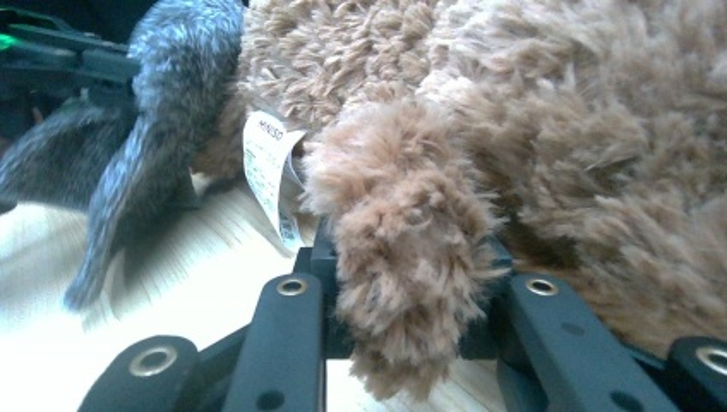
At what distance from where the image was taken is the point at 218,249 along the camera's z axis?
0.220 metres

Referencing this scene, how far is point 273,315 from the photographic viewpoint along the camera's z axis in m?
0.064

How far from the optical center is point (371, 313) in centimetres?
7.1

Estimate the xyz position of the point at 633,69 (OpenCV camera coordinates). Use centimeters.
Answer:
(5.4, -2.7, 7.4)

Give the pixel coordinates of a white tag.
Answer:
(268, 172)

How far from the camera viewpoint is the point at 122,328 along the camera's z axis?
0.197 meters

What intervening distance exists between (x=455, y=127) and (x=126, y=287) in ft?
0.727

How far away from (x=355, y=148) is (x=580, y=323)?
0.176ft

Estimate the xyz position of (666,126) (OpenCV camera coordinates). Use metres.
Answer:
(0.060, -0.016, 0.073)

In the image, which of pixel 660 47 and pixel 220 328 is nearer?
pixel 660 47

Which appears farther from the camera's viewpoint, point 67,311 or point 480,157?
point 67,311

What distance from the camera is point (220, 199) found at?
0.261 metres

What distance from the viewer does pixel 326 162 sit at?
83mm

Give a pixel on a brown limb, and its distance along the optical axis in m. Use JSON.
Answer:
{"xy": [403, 258], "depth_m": 0.073}

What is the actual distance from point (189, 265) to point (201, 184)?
8.8 cm

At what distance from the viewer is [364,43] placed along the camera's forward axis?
12.8 centimetres

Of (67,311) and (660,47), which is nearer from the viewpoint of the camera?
(660,47)

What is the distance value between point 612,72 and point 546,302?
4.9cm

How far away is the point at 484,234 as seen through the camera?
0.077 metres
